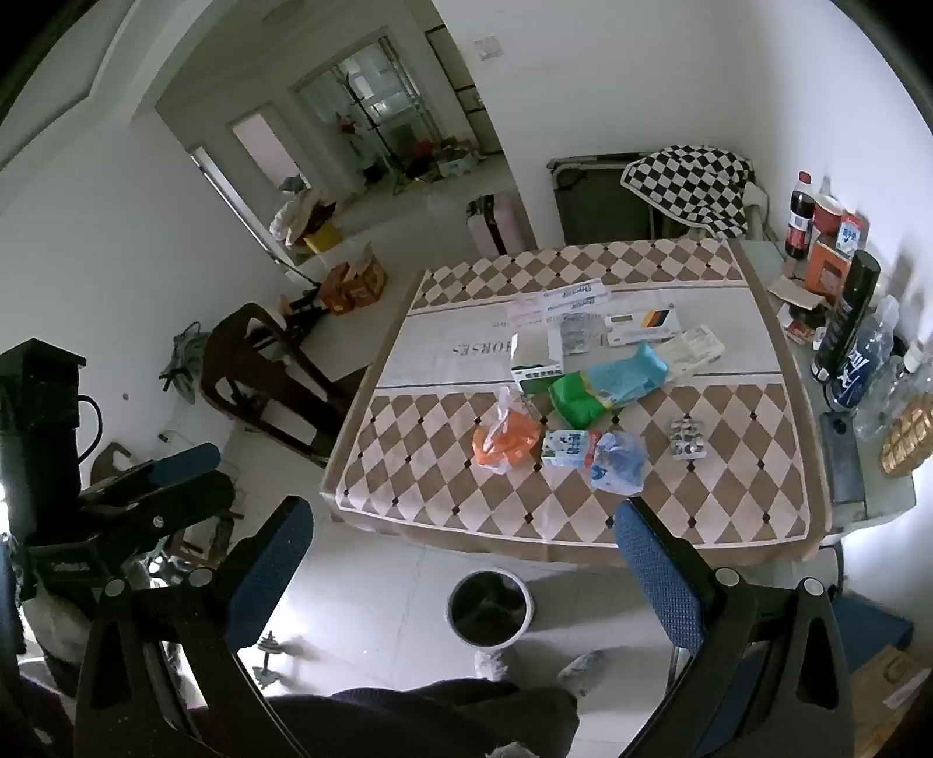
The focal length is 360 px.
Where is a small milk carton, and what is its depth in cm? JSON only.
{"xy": [564, 448], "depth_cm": 50.1}
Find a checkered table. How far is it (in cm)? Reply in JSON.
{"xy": [729, 501], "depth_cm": 36.6}
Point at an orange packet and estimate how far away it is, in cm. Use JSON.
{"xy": [507, 442], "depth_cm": 53.5}
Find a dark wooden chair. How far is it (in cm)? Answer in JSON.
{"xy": [274, 373], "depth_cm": 109.9}
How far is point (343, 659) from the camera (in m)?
1.082
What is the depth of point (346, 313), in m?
2.416
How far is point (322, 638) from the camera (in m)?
1.159
